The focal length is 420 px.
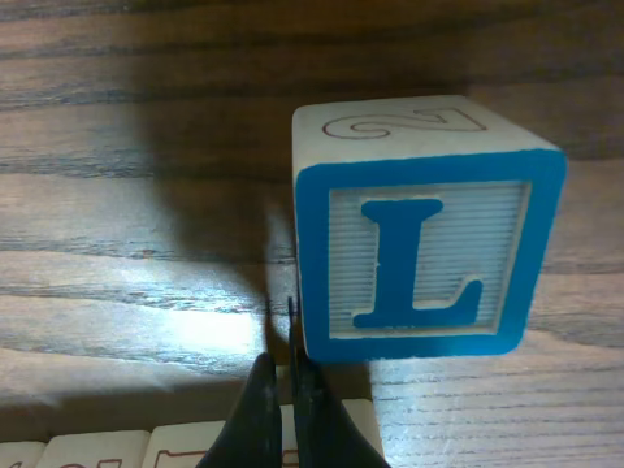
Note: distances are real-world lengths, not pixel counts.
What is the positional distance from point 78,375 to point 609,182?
0.407 ft

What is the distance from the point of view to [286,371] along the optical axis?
0.338 ft

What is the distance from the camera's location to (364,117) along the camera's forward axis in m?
0.063

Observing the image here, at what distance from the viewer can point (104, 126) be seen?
0.239 ft

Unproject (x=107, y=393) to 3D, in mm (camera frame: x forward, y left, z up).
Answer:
(105, 53, -41)

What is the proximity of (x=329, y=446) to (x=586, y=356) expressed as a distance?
3.05 inches

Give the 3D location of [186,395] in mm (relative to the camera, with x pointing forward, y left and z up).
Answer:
(106, 32, -42)

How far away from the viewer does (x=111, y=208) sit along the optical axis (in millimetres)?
80

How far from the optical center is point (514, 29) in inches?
2.73

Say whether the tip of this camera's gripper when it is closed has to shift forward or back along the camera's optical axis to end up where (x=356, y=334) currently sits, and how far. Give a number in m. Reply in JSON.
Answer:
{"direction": "back", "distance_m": 0.036}

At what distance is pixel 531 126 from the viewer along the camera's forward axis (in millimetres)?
77

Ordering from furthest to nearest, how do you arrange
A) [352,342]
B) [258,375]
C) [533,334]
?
1. [533,334]
2. [258,375]
3. [352,342]

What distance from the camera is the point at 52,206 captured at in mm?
79

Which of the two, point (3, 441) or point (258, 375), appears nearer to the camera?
point (258, 375)

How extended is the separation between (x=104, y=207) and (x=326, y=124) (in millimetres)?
48

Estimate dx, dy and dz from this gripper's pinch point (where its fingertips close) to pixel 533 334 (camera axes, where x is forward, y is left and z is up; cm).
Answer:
(0.6, -5.9, 1.1)

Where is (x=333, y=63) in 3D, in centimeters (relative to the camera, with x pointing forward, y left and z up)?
(7.0, -0.3, 2.8)

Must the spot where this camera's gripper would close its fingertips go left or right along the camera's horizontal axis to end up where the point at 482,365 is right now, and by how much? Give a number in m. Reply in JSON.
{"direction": "right", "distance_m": 0.050}

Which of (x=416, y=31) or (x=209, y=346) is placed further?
(x=209, y=346)

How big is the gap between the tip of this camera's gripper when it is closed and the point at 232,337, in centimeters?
1.5

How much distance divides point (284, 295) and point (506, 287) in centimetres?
4.8

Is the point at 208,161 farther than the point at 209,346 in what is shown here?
No

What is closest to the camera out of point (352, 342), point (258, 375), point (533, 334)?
point (352, 342)

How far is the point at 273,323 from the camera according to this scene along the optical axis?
96 mm

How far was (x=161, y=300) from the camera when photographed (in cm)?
9.2

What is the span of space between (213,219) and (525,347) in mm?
78

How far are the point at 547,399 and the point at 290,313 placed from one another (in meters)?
0.070
